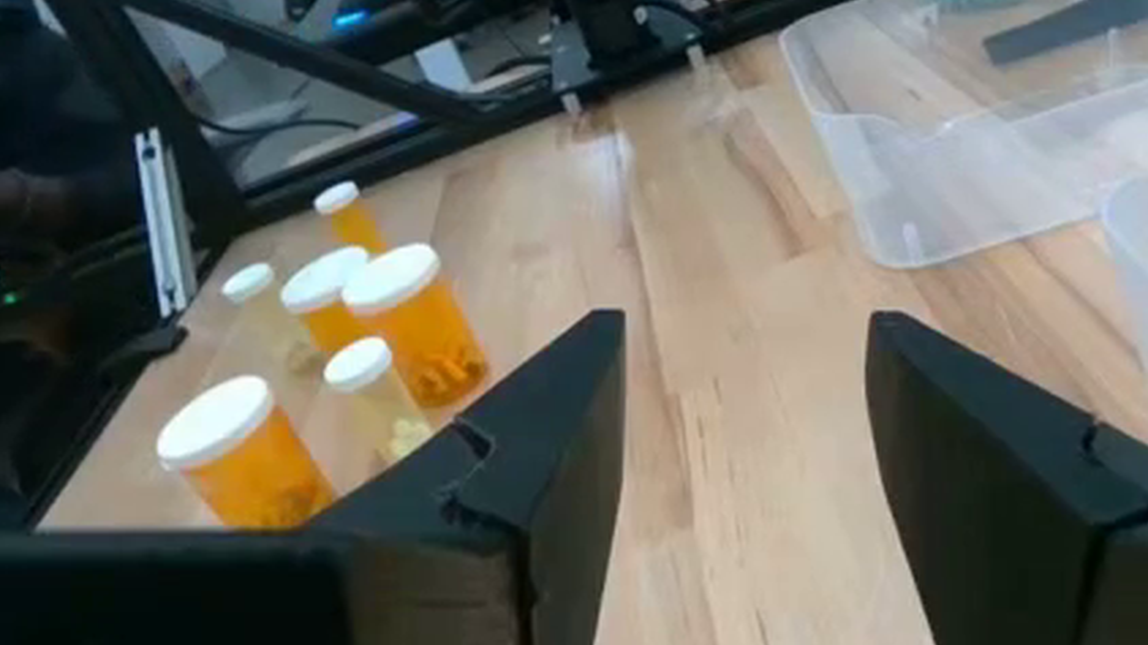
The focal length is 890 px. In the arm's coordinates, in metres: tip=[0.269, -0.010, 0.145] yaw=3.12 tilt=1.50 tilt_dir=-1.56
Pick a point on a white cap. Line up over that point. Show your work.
White cap: at (224, 415)
Going straight down, the gripper lands: below the picture
Offset right in the picture ~ -0.228 m
Offset up in the picture ~ 0.181 m
Picture right, in the arm's axes = (cos(yaw), sin(yaw)) = (cos(3.12), sin(3.12)) = (-1.000, 0.022)
Picture up, in the arm's axes = (-sin(yaw), cos(yaw)) = (-0.022, -1.000)
Move = offset right * picture right + offset up * picture up = -0.228 * (-1.000, 0.022) + 0.181 * (-0.022, -1.000) = (0.224, -0.186) m
Target = tip + move = (0.269, -0.010) + (0.224, -0.186) = (0.493, -0.196) m
Distance to move = sqrt(0.224**2 + (-0.186)**2) = 0.291 m
Lined up before the move (within 0.02 m)? 0.291 >= 0.02, so no
